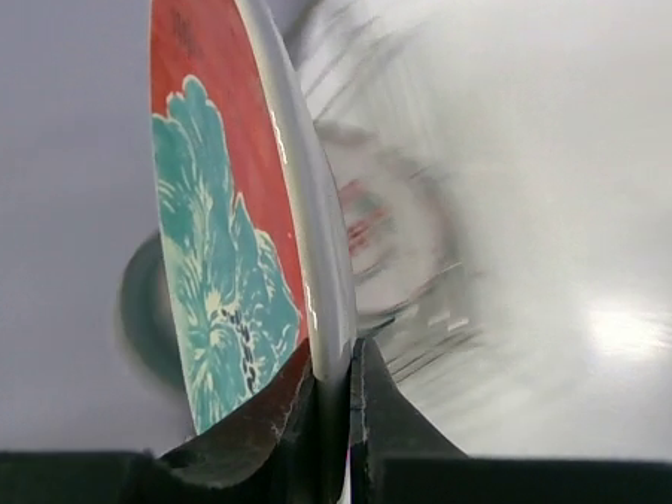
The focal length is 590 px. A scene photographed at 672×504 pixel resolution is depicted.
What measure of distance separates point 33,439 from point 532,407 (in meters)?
0.651

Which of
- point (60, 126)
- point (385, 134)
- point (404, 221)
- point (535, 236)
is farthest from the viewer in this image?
point (60, 126)

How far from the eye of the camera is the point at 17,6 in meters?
0.705

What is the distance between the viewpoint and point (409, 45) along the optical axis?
650mm

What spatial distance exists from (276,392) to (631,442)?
32.8 cm

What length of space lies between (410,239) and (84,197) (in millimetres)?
480

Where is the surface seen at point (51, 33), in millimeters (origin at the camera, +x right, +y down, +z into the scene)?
(-343, -263, 727)

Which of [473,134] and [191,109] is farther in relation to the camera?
[473,134]

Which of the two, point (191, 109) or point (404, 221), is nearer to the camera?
point (191, 109)

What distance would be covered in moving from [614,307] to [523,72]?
0.746 ft

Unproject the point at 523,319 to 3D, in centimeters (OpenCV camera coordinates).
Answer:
(14.3, 5.2, 43.9)

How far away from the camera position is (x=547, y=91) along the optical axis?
47.3cm

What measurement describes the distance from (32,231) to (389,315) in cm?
50.7

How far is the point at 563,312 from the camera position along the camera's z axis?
16.21 inches

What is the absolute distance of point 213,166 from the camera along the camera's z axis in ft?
0.678

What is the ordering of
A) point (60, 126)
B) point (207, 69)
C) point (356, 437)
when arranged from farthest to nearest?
point (60, 126), point (207, 69), point (356, 437)

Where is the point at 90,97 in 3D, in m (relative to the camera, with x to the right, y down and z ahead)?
(-0.310, -0.194, 0.757)

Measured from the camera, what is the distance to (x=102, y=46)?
0.757 m

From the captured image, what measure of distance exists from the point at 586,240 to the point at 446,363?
15.7 centimetres

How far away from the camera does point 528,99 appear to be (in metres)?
0.488

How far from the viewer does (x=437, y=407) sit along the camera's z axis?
0.489 metres

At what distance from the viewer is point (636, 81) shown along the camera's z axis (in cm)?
40.9

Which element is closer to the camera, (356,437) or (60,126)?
(356,437)
